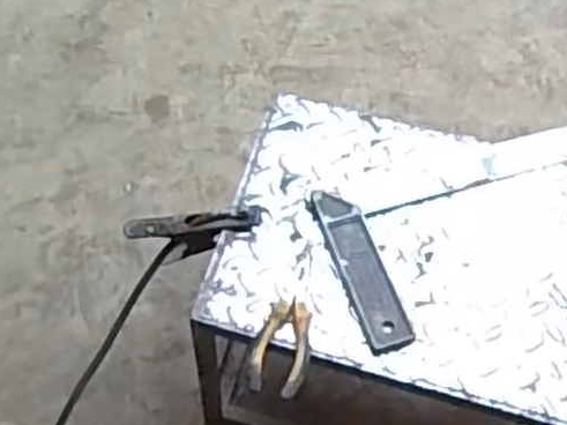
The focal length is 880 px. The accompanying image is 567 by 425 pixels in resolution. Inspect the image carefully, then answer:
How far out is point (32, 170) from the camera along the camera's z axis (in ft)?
4.25

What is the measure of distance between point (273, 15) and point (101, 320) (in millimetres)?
620

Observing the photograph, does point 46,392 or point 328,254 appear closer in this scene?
point 328,254

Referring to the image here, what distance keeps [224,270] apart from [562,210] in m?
0.36

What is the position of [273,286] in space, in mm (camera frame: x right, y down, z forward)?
(-11, 73, 876)

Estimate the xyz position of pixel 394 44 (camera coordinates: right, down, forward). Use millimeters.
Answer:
(184, -280, 1452)

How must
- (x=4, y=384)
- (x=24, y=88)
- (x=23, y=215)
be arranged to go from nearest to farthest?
(x=4, y=384) → (x=23, y=215) → (x=24, y=88)

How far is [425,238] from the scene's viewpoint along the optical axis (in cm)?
91.6

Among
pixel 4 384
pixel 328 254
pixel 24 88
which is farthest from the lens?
pixel 24 88

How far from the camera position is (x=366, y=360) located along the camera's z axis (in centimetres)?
83.9

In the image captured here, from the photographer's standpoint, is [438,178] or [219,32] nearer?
[438,178]

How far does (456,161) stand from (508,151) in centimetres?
5.9

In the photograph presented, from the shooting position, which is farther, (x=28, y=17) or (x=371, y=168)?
(x=28, y=17)

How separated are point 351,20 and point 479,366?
790 mm

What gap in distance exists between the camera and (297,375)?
32.00 inches

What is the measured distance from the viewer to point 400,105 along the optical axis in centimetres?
138.7

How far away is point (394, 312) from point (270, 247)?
141 millimetres

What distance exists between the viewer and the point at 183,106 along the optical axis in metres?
1.37

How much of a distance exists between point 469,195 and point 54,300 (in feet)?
1.89

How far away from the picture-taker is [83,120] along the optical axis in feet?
4.45

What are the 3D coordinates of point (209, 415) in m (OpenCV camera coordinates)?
(-0.091, 0.246, 1.082)

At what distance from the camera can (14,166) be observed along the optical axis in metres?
1.30

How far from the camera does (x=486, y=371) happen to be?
842 mm
